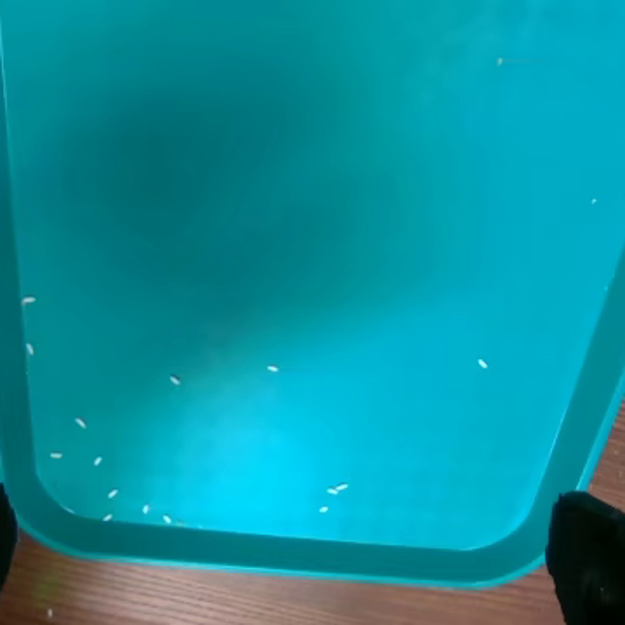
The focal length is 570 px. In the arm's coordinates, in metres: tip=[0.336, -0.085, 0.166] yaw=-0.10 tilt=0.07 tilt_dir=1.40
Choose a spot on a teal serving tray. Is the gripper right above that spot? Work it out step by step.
Teal serving tray: at (282, 207)
Spot straight below the gripper: (279, 246)
Gap right in the picture ~ 0.001 m
Gap up in the picture ~ 0.018 m
Picture right, in the arm's axes = (cos(yaw), sin(yaw)) = (cos(-0.10), sin(-0.10)) = (0.995, -0.100)
Picture up, in the arm's axes = (-sin(yaw), cos(yaw)) = (0.100, 0.995)
Move = gap right * picture right + gap up * picture up = 0.001 * (0.995, -0.100) + 0.018 * (0.100, 0.995) = (0.003, 0.018) m
Goal = tip + move = (0.336, -0.085) + (0.003, 0.018) = (0.339, -0.067) m
Distance to move = sqrt(0.003**2 + 0.018**2) = 0.018 m
Lined up (within 0.02 m)? 0.018 < 0.02, so yes
